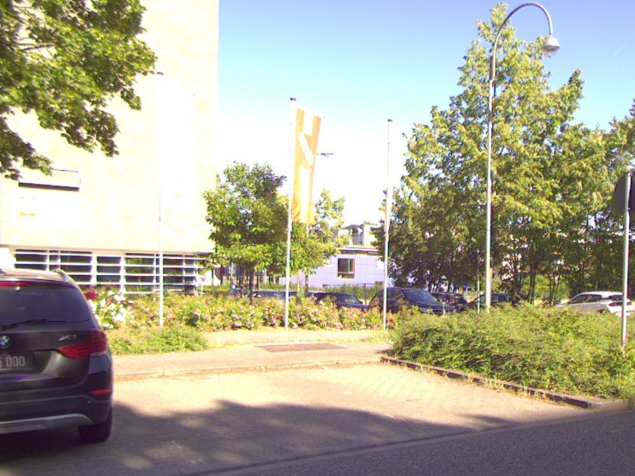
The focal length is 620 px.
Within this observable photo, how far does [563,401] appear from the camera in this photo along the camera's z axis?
738 centimetres

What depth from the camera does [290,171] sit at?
16.8m

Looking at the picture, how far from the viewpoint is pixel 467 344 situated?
9.74 meters

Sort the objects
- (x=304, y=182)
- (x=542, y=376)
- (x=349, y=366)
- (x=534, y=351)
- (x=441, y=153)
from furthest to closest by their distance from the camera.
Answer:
(x=441, y=153)
(x=304, y=182)
(x=349, y=366)
(x=534, y=351)
(x=542, y=376)

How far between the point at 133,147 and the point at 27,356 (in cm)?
1888

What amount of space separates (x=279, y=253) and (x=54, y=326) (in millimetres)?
12565

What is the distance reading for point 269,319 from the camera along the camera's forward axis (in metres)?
17.8

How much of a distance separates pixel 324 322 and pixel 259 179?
4.83m

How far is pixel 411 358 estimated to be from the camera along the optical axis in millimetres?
10244

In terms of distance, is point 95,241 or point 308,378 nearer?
point 308,378

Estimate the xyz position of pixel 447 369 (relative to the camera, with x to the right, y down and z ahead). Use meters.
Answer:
(2.03, 1.97, 9.41)

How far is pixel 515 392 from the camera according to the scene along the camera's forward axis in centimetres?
806

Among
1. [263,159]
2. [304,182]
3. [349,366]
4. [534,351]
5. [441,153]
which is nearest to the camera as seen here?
[534,351]

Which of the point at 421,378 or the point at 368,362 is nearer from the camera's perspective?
the point at 421,378

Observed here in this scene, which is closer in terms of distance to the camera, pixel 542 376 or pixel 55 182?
pixel 542 376

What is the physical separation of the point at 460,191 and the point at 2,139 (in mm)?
13245

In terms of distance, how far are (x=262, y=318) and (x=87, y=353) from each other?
12.5 meters

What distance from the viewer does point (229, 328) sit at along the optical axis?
1445cm

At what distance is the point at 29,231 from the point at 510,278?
1078 inches

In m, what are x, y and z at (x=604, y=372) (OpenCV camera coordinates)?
(3.82, 1.72, 7.91)

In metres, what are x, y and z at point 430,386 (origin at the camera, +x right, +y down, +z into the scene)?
(1.56, 1.98, 8.35)

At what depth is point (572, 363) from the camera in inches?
320

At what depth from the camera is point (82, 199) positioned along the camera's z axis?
72.4 ft
